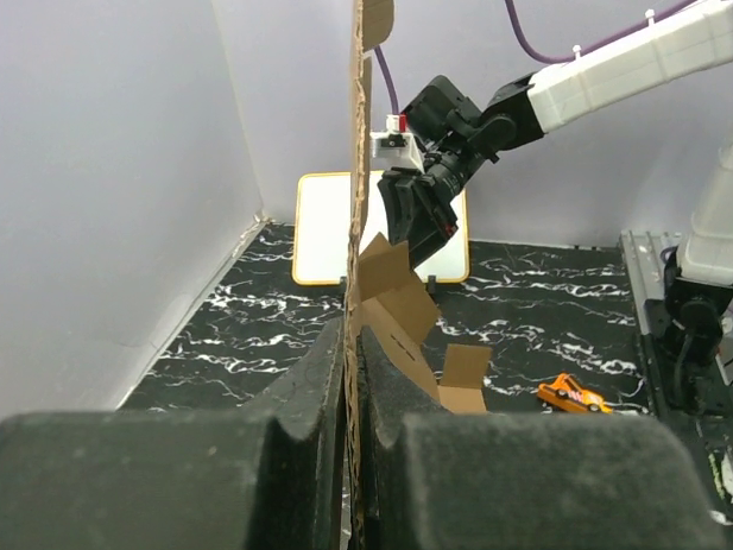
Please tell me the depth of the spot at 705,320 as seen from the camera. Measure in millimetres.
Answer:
That's 561 millimetres.
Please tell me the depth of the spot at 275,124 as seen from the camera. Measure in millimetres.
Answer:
That's 938 millimetres.
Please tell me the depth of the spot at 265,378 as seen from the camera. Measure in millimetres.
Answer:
That's 679 millimetres.
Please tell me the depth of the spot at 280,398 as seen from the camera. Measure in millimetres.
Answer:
That's 85 millimetres.
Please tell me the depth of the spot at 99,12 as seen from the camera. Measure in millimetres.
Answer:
That's 613 millimetres.
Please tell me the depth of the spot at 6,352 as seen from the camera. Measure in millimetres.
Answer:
That's 534 millimetres.
